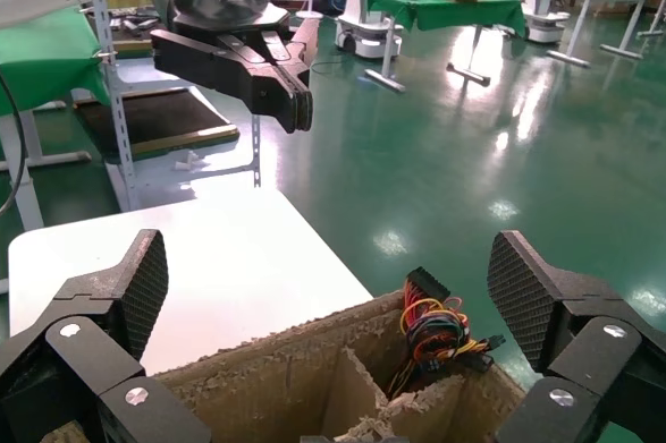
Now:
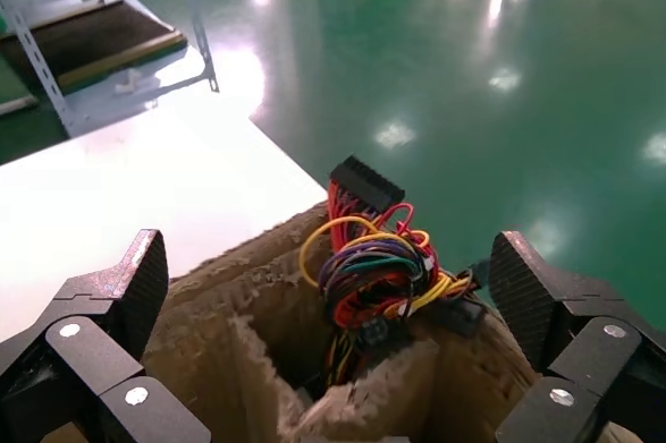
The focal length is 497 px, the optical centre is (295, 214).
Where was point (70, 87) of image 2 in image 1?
[137, 156]
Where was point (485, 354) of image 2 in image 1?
[490, 386]
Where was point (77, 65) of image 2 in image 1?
[148, 139]
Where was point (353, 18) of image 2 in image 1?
[376, 136]
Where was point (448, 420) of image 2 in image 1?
[460, 433]
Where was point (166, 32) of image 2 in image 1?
[223, 123]
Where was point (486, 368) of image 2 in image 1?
[489, 395]
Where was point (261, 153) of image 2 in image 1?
[312, 245]
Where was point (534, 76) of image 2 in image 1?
[531, 214]
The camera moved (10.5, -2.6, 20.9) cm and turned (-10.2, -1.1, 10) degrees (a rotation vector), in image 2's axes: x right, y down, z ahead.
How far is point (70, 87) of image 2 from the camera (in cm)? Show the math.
In image 1: (137, 156)
Lens distortion: small
With the camera's turn undone = (137, 156) rotated by (10.2, 1.1, -10) degrees = (127, 93)
Parallax in x = 127 - 70 = 57 px
Pixels from centre = 127 - 295 = -168 px
Depth = (focal length * move right - pixels from centre * move ahead) / parallax = (497 * 10.5 - (-168) * 20.9) / 57 = (5218.5 - (-3511.2)) / 57 = 8729.7 / 57 = 153.2 cm
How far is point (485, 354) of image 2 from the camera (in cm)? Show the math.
In image 1: (490, 386)
Lens distortion: small
With the camera's turn undone = (490, 386) rotated by (10.2, 1.1, -10) degrees = (512, 258)
Parallax in y = 258 - 354 = -96 px
Pixels from centre = 258 - 214 = 44 px
Depth = (focal length * move down - pixels from centre * move ahead) / parallax = (497 * (-2.6) - 44 * 20.9) / (-96) = (-1292.2 - 919.6) / (-96) = -2211.8 / (-96) = 23.0 cm
